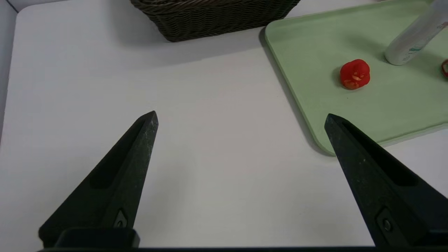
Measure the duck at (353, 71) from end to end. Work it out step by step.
True span ≈ 4.5 cm
Endpoints: (350, 61), (359, 88)
Span in the image = √((359 − 350)² + (88 − 61)²) = 28 px
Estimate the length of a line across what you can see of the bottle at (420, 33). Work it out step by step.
True span ≈ 3.9 cm
Endpoints: (411, 23), (429, 42)
Span in the image = √((429 − 411)² + (42 − 23)²) = 26 px
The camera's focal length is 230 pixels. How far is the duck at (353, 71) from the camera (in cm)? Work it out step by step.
Depth = focal length × true span / span in the image = 230 × 4.5 / 28 = 37.0 cm
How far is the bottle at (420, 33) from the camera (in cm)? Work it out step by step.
Depth = focal length × true span / span in the image = 230 × 3.9 / 26 = 34.5 cm
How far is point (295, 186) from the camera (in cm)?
30.1
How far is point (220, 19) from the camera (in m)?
0.370
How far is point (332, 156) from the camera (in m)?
0.320
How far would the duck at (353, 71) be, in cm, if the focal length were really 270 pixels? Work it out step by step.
Depth = focal length × true span / span in the image = 270 × 4.5 / 28 = 43.4 cm
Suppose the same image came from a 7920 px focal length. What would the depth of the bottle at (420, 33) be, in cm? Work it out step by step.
Depth = focal length × true span / span in the image = 7920 × 3.9 / 26 = 1188.0 cm
